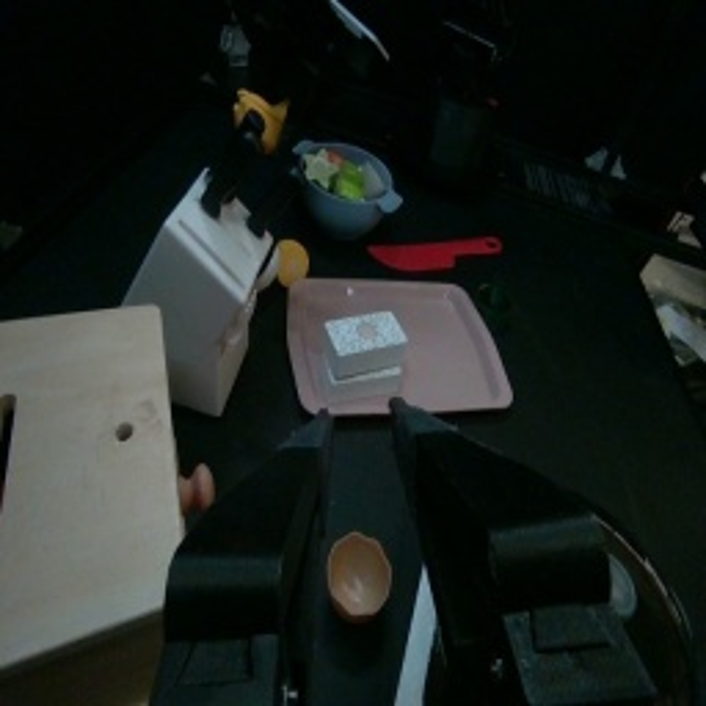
Prompt: Relative to the camera, is pixel column 643, row 183 nearer than pixel column 646, row 51? Write 1 for yes and 0 for no.
Response: 0

Prompt: Which of the two, pixel column 86, row 417 or pixel column 277, row 602, is further from the camera?
Response: pixel column 86, row 417

Prompt: Which of these two is further from the camera: pixel column 67, row 326, pixel column 62, row 583?
Response: pixel column 67, row 326

Prompt: Range to pixel column 188, row 415 (metres)? Just the number.
Response: 0.355

Prompt: Find the distance between pixel column 188, row 415 and pixel column 646, row 51. Answer in metres. Just the number.
Response: 0.881

